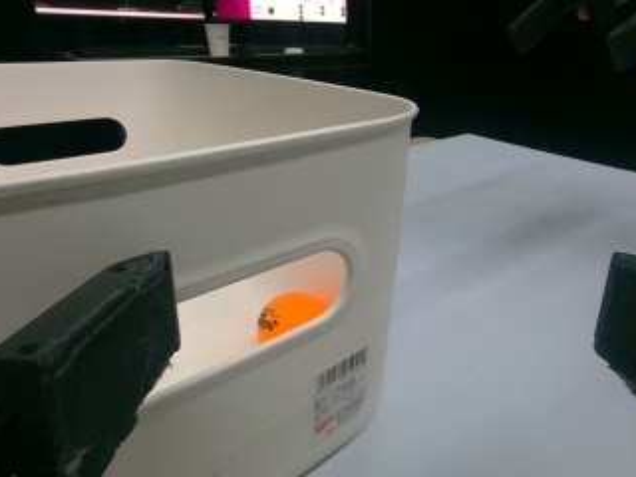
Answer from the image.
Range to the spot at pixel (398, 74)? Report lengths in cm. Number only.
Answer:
139.9
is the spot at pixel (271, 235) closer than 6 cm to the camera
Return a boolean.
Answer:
False
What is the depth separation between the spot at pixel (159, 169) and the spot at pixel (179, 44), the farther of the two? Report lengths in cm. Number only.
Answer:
138.6
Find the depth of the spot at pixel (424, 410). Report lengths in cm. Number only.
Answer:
22.3
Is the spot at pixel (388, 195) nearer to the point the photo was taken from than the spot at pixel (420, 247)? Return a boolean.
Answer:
True
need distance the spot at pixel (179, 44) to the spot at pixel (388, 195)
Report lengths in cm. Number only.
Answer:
155.6
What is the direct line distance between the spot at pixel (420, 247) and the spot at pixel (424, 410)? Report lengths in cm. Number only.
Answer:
17.6
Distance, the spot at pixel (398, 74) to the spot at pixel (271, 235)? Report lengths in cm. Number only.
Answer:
140.8
